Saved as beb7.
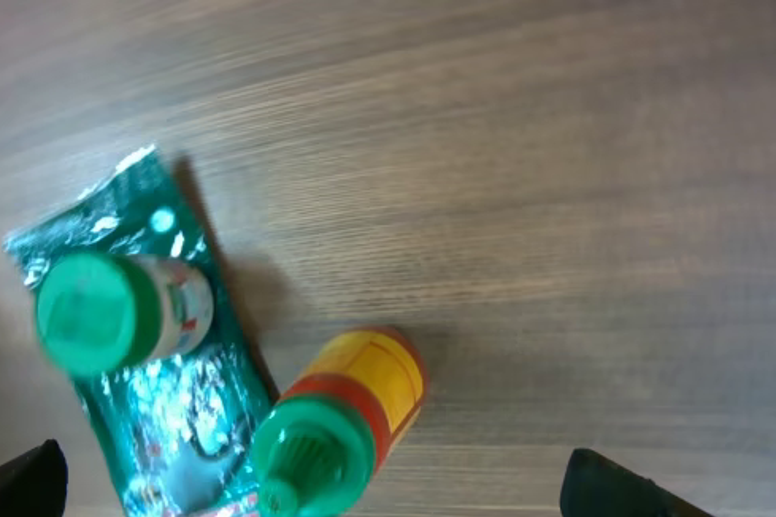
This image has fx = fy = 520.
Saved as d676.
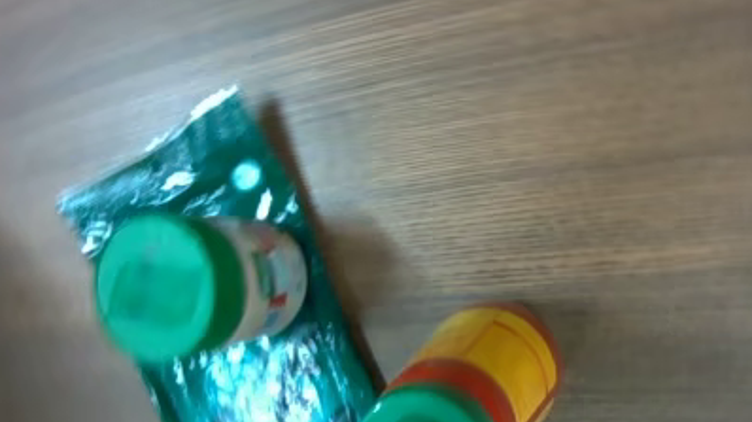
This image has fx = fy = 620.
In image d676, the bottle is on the left.
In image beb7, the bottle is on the left.
